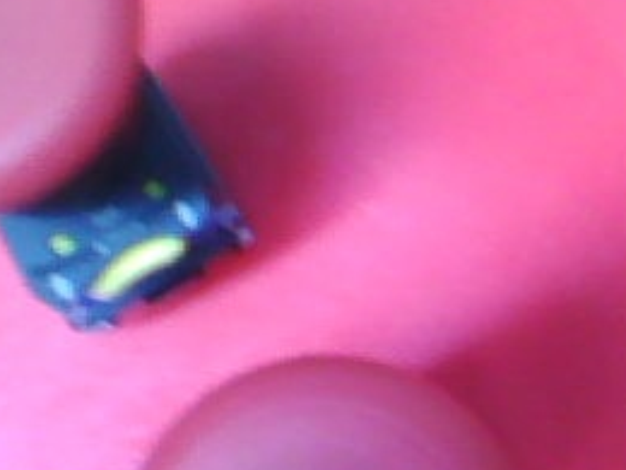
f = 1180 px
The camera is separated from the spot at pixel (449, 275) by 0.183 m.
The camera is separated from the spot at pixel (148, 343) by 0.185 m.
The camera is separated from the spot at pixel (424, 295) by 0.183 m.
The camera is separated from the spot at pixel (364, 51) by 0.193 m.
